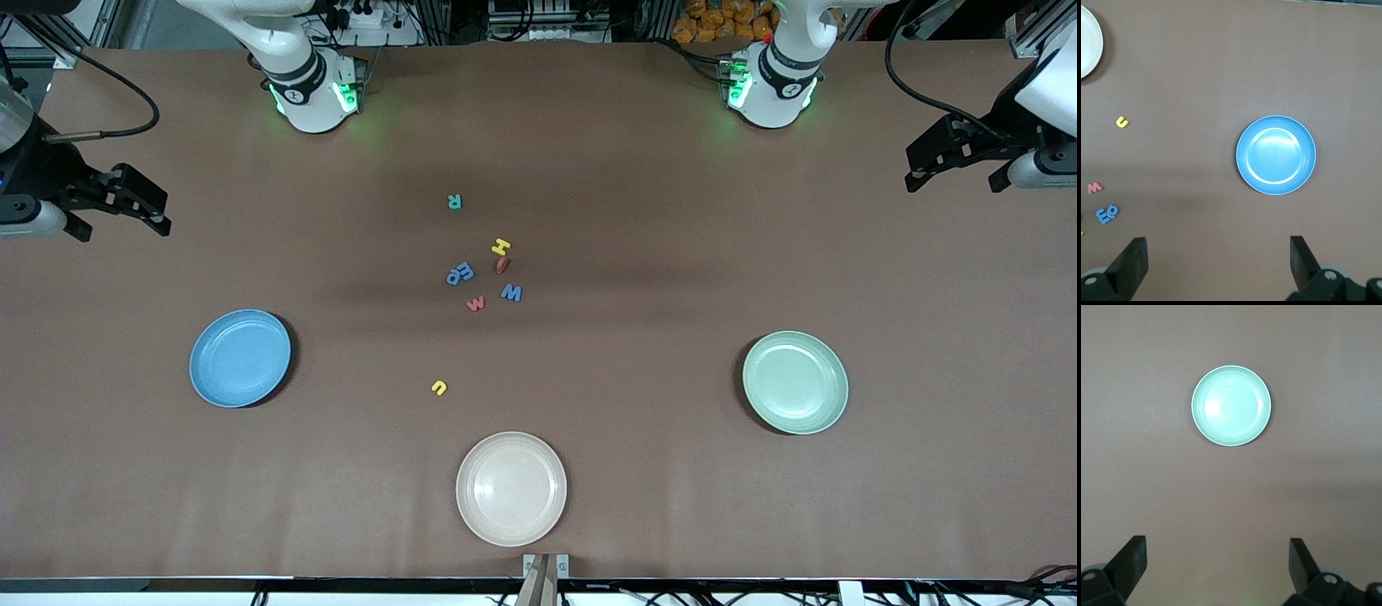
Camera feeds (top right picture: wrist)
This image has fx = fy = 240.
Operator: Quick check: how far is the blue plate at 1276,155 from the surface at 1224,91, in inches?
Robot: Approx. 8.2 in.
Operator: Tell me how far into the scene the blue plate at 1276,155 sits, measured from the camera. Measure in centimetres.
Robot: Approx. 61.4 cm.
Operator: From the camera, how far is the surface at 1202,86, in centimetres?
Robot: Approx. 61.4 cm.
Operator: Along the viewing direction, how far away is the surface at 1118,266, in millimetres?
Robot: Approx. 116 mm.
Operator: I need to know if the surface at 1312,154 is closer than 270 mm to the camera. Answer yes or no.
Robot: No.
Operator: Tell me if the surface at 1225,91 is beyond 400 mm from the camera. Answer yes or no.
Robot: Yes.
